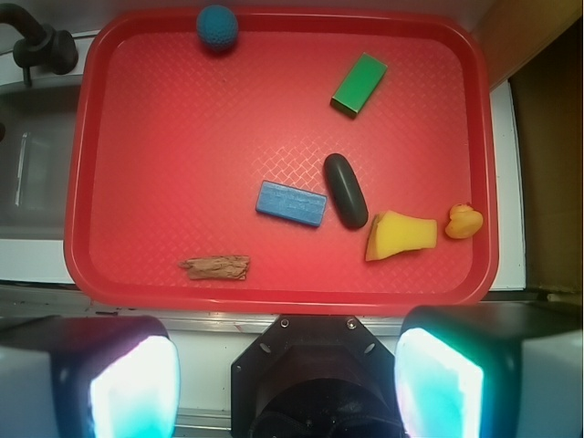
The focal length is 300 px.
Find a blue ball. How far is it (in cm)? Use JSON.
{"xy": [218, 26], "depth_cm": 28.5}
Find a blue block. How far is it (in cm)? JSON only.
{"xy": [292, 203], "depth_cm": 28.4}
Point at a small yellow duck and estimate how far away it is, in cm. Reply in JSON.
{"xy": [463, 222], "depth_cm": 27.4}
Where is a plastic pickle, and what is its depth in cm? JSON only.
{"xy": [345, 190], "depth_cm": 27.3}
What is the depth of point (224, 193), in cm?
29.6
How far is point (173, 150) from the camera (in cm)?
30.0
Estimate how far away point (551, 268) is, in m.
0.268
